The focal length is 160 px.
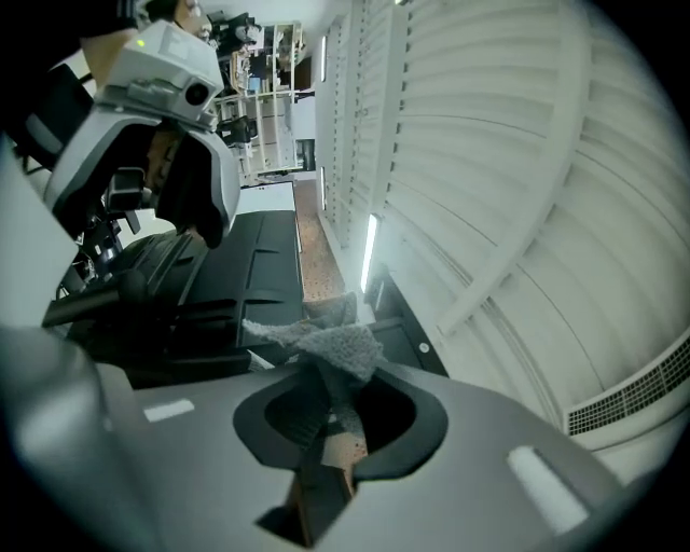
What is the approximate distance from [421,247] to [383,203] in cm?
92.5

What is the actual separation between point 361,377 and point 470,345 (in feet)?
5.185

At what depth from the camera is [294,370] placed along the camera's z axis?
76 millimetres

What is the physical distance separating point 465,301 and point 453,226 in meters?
0.611

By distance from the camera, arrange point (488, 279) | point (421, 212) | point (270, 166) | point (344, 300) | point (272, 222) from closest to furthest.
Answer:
1. point (344, 300)
2. point (272, 222)
3. point (488, 279)
4. point (421, 212)
5. point (270, 166)

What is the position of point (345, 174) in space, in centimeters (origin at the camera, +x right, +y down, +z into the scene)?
(-0.2, -212.1, 311.2)

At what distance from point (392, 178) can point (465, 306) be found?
1.679 meters

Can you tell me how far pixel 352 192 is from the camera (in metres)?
3.256

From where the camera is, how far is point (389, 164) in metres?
1.775

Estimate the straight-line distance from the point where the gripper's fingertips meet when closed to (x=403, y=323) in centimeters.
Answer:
7.1

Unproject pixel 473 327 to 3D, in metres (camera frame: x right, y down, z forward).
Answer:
(1.042, 0.427, 1.093)

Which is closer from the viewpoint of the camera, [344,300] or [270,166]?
[344,300]

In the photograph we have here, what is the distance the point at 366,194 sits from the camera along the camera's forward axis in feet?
8.581

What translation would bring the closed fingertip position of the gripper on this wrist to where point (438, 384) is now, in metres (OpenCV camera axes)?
(0.049, -0.004, -0.047)

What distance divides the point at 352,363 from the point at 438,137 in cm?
175.6

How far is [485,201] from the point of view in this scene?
2.801ft

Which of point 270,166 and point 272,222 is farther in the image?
point 270,166

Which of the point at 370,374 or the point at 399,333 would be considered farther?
the point at 399,333

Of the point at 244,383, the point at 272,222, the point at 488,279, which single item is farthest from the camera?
the point at 488,279

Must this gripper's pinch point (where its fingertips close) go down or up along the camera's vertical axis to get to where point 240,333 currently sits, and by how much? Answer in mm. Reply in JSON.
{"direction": "down", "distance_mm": 39}

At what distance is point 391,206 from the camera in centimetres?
199.8

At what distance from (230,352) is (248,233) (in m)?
0.401

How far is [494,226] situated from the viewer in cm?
84.1

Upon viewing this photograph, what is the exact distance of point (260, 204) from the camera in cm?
195.7

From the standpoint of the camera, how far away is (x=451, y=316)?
121.1cm

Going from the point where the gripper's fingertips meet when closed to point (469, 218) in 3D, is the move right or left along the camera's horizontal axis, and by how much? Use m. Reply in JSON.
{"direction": "right", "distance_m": 0.936}

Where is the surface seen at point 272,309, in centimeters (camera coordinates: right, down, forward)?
(-13.0, 6.2, 27.0)
